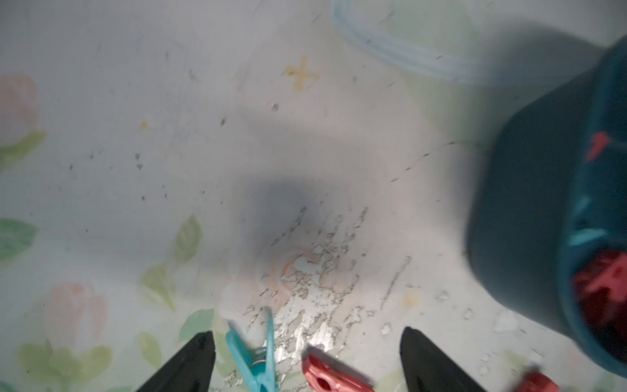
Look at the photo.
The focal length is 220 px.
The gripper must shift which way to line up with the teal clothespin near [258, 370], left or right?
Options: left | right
left
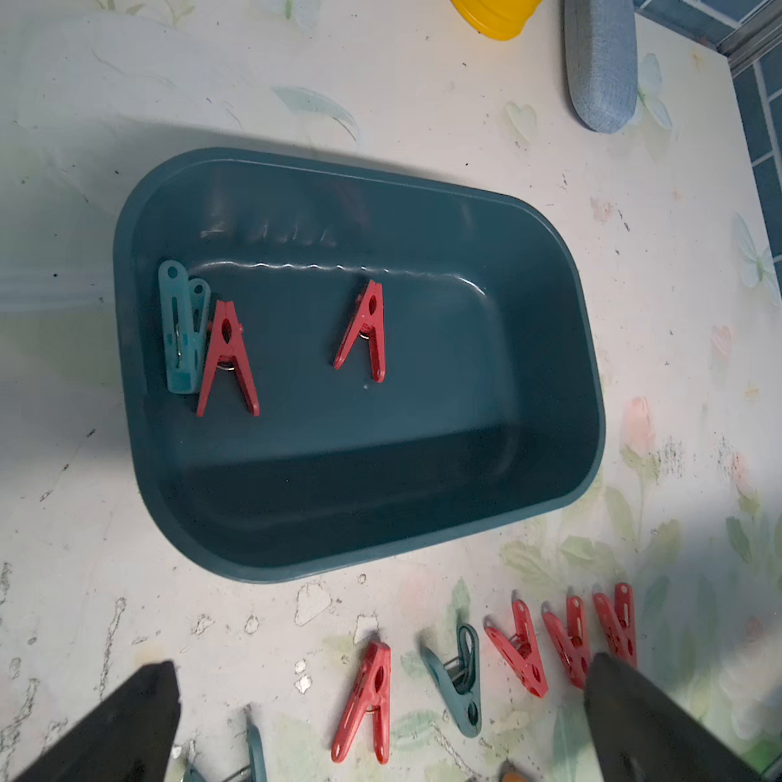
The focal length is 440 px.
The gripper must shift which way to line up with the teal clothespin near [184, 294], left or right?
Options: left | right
left
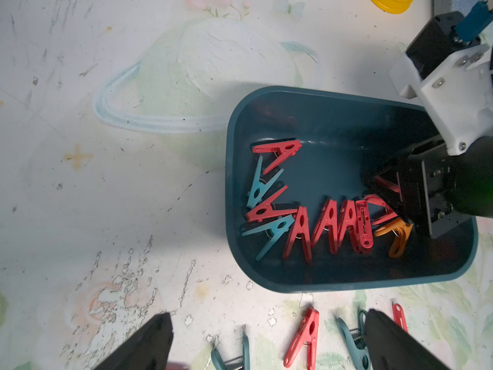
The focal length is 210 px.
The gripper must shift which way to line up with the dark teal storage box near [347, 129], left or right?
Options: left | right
right
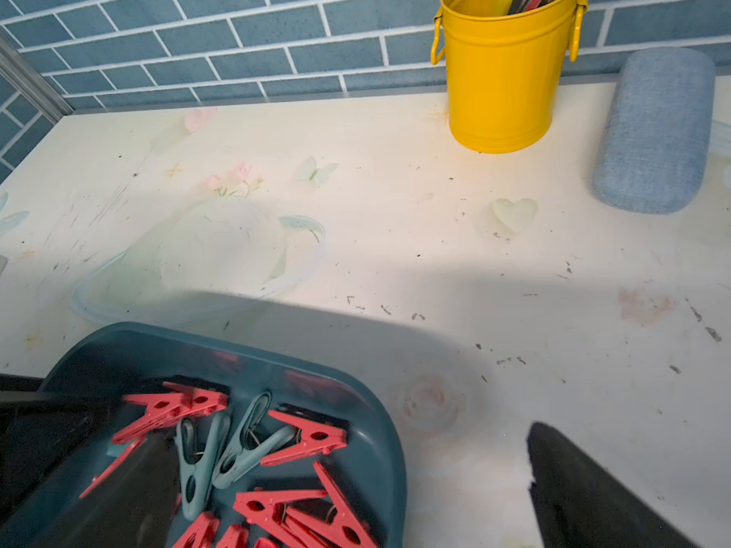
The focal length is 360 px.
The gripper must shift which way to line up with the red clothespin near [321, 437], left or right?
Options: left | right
left
